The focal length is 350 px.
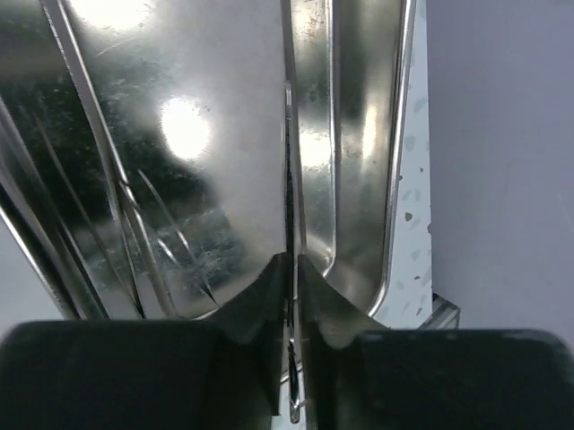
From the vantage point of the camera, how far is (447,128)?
29.5 cm

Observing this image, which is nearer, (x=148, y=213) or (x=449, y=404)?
(x=449, y=404)

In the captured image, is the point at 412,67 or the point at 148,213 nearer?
the point at 148,213

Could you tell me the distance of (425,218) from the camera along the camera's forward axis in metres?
0.315

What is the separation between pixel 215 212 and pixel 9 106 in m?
0.093

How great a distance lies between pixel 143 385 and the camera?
3.3 centimetres

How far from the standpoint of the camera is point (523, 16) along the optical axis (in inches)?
8.21

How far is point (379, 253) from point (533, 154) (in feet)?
0.441

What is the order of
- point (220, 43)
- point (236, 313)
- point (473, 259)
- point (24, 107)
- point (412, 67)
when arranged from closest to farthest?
point (236, 313)
point (24, 107)
point (220, 43)
point (412, 67)
point (473, 259)

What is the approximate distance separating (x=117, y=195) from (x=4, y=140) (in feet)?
0.137

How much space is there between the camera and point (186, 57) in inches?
5.68

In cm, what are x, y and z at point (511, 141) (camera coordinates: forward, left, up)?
(25.8, -16.1, 5.9)

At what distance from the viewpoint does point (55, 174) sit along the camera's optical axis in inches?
5.21

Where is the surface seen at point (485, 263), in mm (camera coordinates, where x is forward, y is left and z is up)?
(352, -192, -43)

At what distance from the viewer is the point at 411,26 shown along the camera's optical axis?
211 mm

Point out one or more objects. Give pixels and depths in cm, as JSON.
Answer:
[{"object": "steel tray", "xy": [198, 134], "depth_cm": 16.1}]

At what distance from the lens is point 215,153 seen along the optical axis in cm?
17.0

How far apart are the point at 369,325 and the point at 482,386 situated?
4.9 cm
